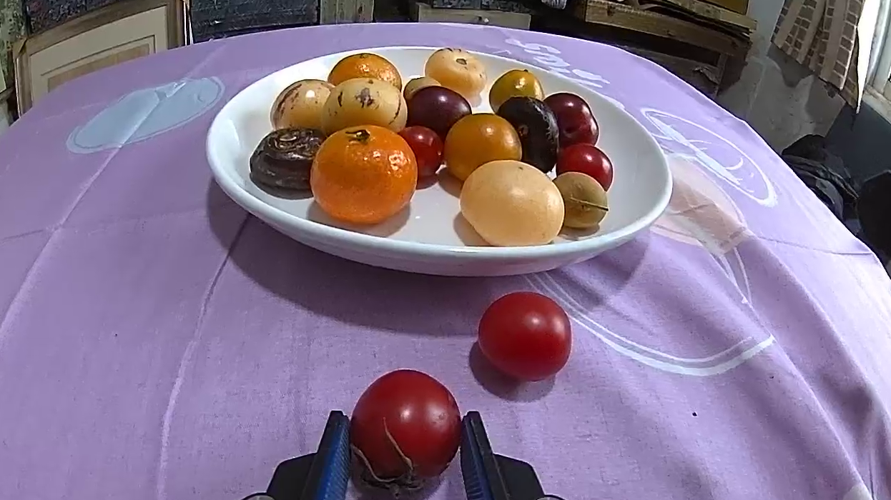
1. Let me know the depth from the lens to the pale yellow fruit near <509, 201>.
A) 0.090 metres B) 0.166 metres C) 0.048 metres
B) 0.166 metres
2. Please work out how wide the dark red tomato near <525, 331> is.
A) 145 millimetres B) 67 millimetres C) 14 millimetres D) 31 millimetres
D) 31 millimetres
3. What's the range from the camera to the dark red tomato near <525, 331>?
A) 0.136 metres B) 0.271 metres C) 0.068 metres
A) 0.136 metres
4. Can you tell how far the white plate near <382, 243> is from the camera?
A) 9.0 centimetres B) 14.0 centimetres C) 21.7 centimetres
B) 14.0 centimetres
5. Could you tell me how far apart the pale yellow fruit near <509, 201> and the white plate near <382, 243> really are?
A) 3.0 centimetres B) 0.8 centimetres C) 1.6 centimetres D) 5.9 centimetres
D) 5.9 centimetres
